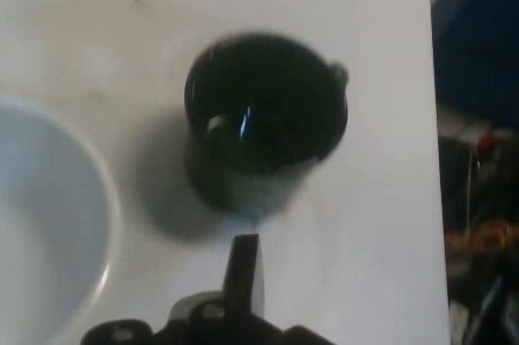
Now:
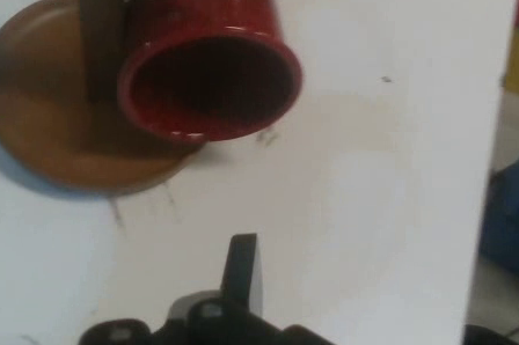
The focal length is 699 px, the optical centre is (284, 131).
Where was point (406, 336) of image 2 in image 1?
[390, 54]
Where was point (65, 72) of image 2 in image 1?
out of view
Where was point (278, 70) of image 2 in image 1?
out of view
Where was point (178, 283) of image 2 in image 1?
[202, 39]
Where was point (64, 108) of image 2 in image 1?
out of view
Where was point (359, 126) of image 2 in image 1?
out of view
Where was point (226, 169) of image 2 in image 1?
out of view
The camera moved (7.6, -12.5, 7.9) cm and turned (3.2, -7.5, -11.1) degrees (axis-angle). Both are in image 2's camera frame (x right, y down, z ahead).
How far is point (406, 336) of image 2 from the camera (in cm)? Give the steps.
Same point in image 1: (390, 54)
Lens distortion: small
With the camera's turn undone = (390, 54) rotated by (-3.2, 7.5, 11.1) degrees = (494, 123)
Shift in y = 123 - 336 = -213 px
Pixels from centre = 123 - 131 = -8 px
Depth = (focal length * move down - pixels from centre * move ahead) / shift = (699 * (-12.5) - (-8) * 7.9) / (-213) = (-8737.5 - (-63.2)) / (-213) = -8674.3 / (-213) = 40.7 cm
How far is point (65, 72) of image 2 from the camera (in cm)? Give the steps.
Same point in image 1: out of view, so can't triangulate
Estimated depth ≈ 43.9 cm
